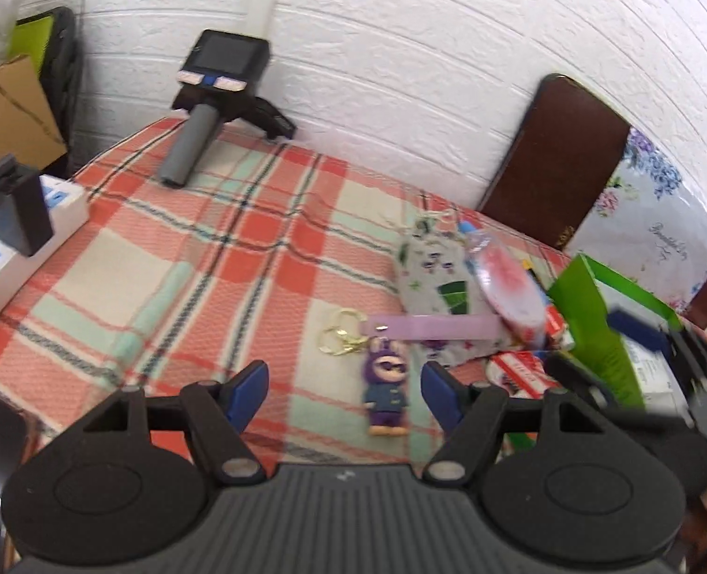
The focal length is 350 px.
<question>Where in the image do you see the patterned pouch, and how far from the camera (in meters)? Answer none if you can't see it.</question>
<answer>434,274, 0.263 m</answer>
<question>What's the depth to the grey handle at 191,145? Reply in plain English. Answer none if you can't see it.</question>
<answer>The camera is 0.301 m from the grey handle at 191,145.</answer>
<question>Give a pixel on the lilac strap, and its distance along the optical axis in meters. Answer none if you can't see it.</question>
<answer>434,328, 0.252 m</answer>
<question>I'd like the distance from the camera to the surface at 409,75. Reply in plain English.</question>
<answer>0.387 m from the camera.</answer>
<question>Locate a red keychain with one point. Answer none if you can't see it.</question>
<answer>none</answer>
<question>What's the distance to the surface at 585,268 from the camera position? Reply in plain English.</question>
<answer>The camera is 0.322 m from the surface at 585,268.</answer>
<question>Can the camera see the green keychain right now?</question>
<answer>Nope.</answer>
